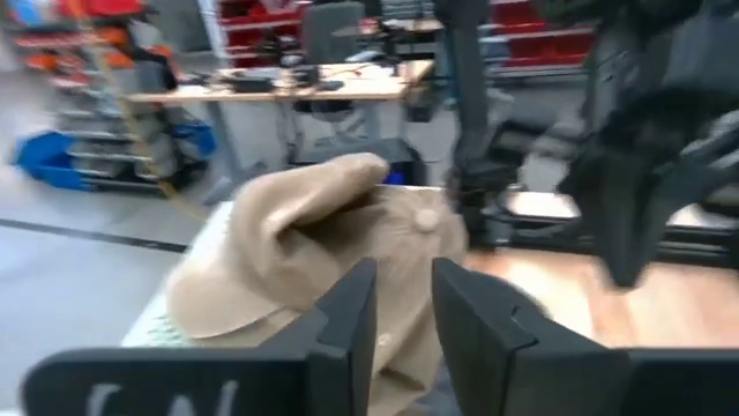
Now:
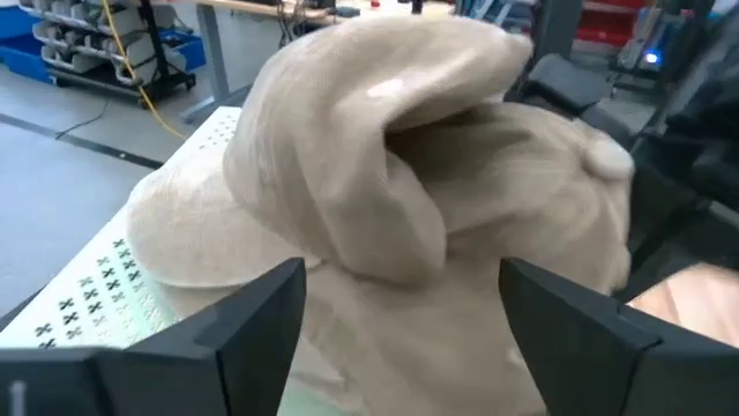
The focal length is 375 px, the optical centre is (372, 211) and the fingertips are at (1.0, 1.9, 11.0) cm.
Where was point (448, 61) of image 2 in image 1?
[311, 193]
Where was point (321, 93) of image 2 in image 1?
[251, 218]
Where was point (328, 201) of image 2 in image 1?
[263, 272]
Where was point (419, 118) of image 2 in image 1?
[309, 219]
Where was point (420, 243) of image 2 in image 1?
[314, 287]
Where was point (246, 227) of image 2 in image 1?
[235, 291]
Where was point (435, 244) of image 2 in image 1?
[326, 285]
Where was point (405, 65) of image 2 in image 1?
[291, 197]
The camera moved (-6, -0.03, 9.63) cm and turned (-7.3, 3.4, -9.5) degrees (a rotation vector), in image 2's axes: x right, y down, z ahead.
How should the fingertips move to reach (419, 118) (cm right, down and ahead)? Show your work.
In image 1: (309, 219)
Lens distortion: small
Corrected for the turn = (309, 219) rotated by (7.3, -3.4, 9.5) degrees = (289, 158)
Parallax in x = 289 - 419 = -130 px
Pixels from centre = 289 - 372 = -83 px
Depth = (focal length * move right - pixels from centre * move ahead) / parallax = (375 * (-6) - (-83) * 9.63) / (-130) = (-2250 - (-799.29)) / (-130) = -1450.71 / (-130) = 11.2 cm
Right of the camera = (x - centre x) * depth / focal length = (419 - 372) * 11.2 / 375 = 1.4 cm
Down from the camera = (y - centre y) * depth / focal length = (118 - 211) * 11.2 / 375 = -2.8 cm
Offset = (right, down, depth) - fingertips = (1.4, -2.8, 11.2) - (1.0, 1.9, 11.0) = (0.4, -4.7, 0.2) cm
If I closed now, would that point be between the fingertips? no
